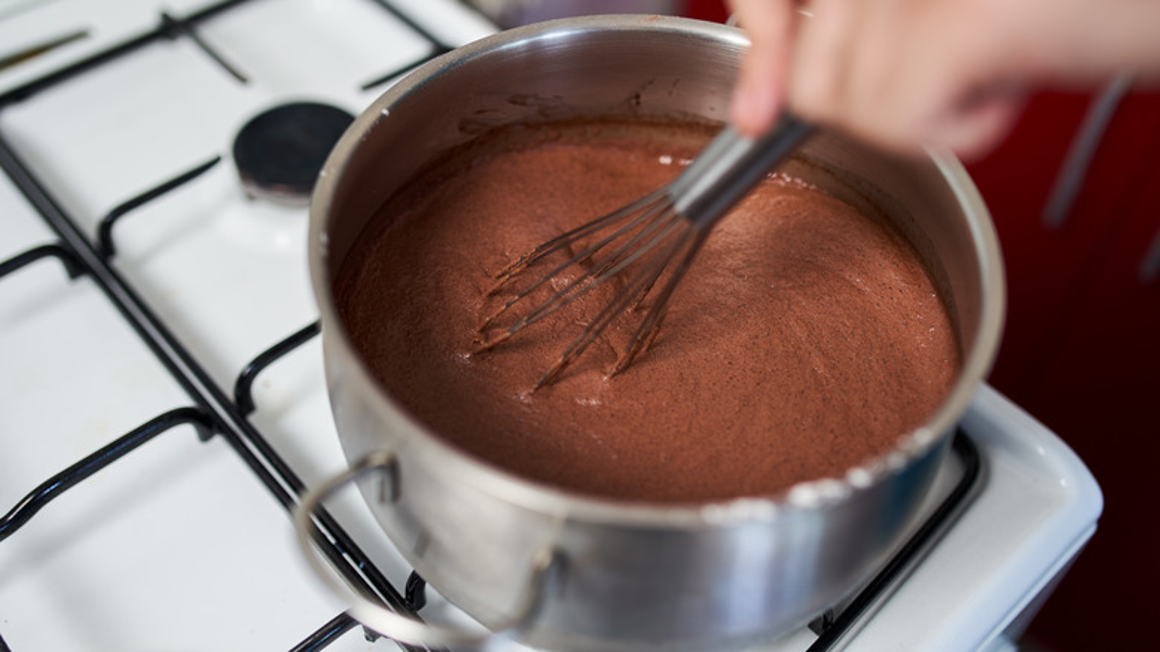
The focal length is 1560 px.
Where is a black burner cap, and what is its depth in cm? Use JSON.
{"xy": [287, 149], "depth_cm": 62.7}
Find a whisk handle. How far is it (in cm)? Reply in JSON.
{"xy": [732, 168], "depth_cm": 46.8}
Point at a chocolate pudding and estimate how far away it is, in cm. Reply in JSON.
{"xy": [723, 346], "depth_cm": 54.0}
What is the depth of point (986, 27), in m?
0.41
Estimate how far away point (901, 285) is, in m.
0.56
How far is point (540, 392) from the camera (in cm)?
52.5
